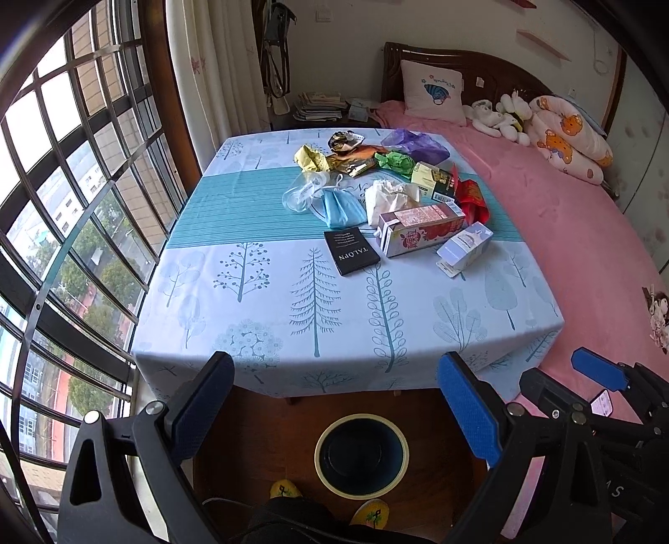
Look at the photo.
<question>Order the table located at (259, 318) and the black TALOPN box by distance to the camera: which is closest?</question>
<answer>table</answer>
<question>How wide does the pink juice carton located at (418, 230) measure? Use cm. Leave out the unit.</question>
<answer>6.4</answer>
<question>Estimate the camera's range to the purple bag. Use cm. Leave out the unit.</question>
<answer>44.2</answer>
